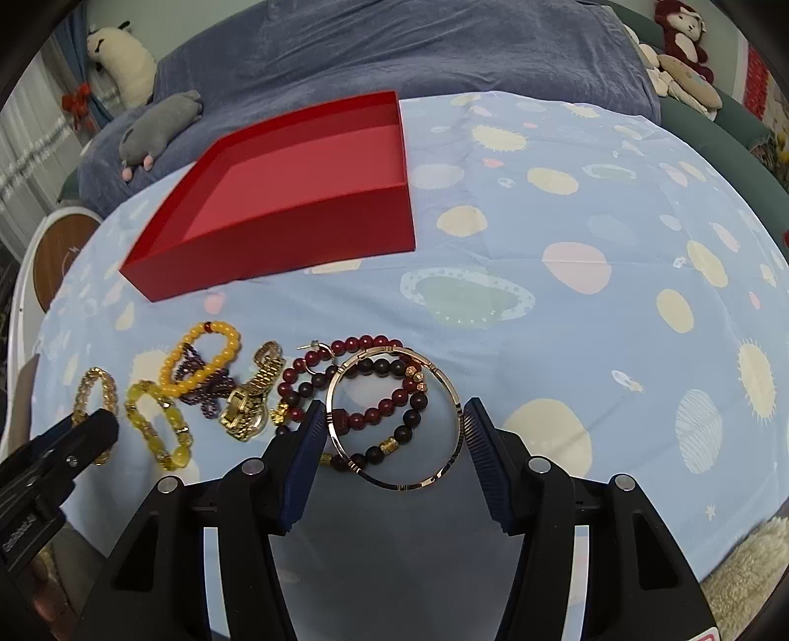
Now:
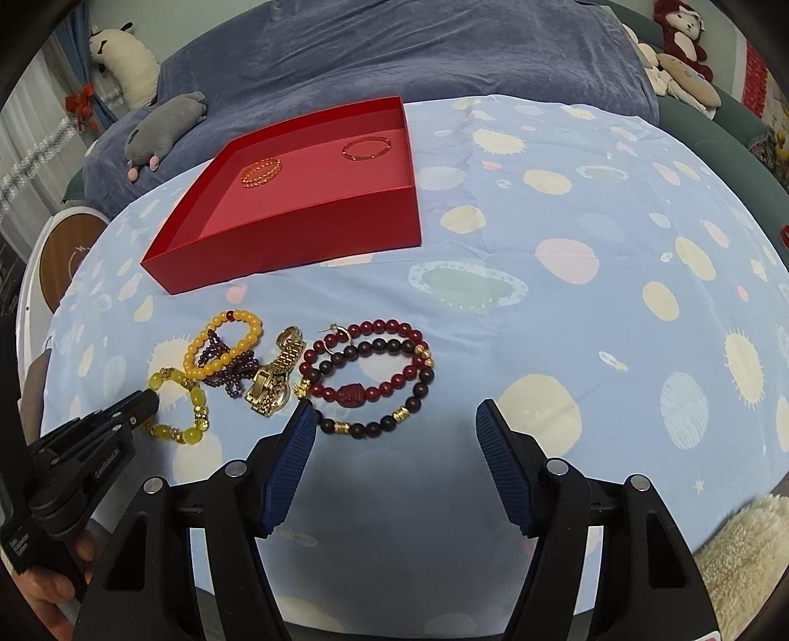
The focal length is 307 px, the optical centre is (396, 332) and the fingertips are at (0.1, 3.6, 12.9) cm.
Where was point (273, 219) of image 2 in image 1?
[257, 221]
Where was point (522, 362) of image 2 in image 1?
[528, 385]
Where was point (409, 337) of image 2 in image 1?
[399, 356]
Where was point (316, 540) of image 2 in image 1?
[299, 577]
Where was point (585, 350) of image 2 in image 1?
[596, 369]
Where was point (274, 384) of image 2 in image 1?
[250, 407]
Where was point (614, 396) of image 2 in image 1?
[628, 420]
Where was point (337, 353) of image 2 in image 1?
[318, 374]
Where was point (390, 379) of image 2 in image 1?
[377, 405]
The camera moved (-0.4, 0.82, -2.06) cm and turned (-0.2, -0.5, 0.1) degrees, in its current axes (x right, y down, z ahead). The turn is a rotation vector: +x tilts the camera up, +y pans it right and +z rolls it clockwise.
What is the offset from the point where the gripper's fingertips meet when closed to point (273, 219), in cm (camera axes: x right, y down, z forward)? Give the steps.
Same point in image 1: (257, 221)
Lens distortion: too large to triangulate
Depth by eye ≈ 17.8 cm
Right of the camera ≈ -7.9 cm
Down from the camera ≈ -7.3 cm
From the fingertips = (right, down, depth) - fingertips = (-7.9, -7.3, 17.8) - (0.1, 3.6, 12.9) = (-8.0, -10.9, 4.9) cm
If I closed now, would that point be between the fingertips? no
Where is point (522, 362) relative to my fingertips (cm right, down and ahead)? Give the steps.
Same point in image 1: (528, 385)
Lens distortion: small
Corrected for the turn = (528, 385) rotated by (0.2, 0.5, -0.1) degrees = (531, 384)
Parallax in y = 384 - 362 = 22 px
Pixels from centre = 384 - 332 = 52 px
Depth = (focal length · move down - pixels from centre · move ahead) / parallax = (307 · 0.82 - 52 · (-2.06)) / 22 = (251.74 - (-107.12)) / 22 = 358.86 / 22 = 16.3 cm
Right of the camera ≈ 7.1 cm
Down from the camera ≈ 1.7 cm
From the fingertips = (right, down, depth) - fingertips = (7.1, 1.7, 16.3) - (0.1, 3.6, 12.9) = (7.0, -1.9, 3.4) cm
If I closed now, would that point be between the fingertips? no
